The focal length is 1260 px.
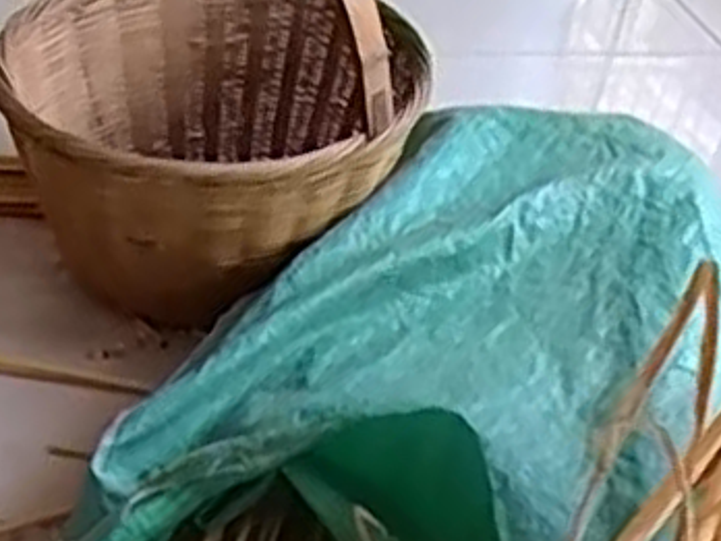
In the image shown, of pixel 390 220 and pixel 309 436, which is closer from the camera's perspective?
pixel 309 436

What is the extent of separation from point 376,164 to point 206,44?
34.8 cm

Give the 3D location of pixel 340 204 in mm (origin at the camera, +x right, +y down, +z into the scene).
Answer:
(-18, -61, 1159)

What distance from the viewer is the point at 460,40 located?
2002mm

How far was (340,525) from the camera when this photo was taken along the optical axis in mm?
865

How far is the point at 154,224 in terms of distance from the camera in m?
1.099

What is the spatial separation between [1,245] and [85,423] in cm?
29.0

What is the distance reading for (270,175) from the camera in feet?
3.556

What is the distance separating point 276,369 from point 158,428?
117mm

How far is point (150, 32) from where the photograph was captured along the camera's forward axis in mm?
1378

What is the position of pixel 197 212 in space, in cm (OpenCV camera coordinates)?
(-14.2, -5.1, 108.8)

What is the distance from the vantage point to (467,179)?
1.227 metres

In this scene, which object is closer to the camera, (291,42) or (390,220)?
(390,220)

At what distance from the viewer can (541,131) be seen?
1291 mm

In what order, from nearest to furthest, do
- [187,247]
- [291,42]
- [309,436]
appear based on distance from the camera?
[309,436] → [187,247] → [291,42]

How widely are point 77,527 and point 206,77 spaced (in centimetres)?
65.3

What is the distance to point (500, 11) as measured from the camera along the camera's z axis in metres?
2.049

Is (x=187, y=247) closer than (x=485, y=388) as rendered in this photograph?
No

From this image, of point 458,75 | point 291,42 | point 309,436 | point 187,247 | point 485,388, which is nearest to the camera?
point 309,436

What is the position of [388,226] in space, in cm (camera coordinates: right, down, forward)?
(2.5, -4.0, 115.6)

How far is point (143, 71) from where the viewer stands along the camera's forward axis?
1.397m

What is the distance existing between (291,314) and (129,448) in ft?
0.580

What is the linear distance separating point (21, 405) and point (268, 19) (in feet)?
1.744
